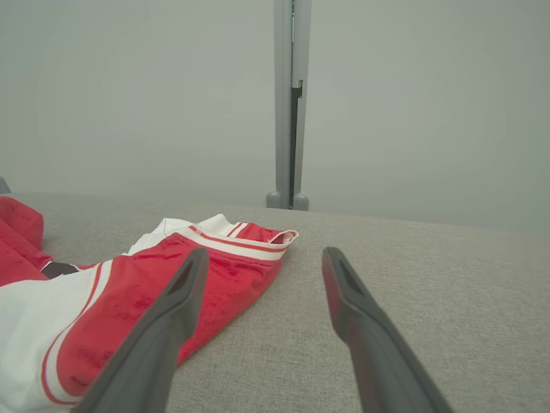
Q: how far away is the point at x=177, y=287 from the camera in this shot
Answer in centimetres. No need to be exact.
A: 8 cm, roughly.
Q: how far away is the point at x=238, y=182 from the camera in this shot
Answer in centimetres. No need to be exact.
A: 77 cm, roughly.
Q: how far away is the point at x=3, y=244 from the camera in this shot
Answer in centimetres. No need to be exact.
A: 25 cm, roughly.
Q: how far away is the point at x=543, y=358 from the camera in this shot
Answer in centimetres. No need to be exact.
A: 21 cm, roughly.
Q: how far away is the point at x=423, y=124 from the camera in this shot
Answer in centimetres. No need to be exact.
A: 62 cm, roughly.
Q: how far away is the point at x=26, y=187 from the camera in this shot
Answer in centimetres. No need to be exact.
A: 92 cm, roughly.
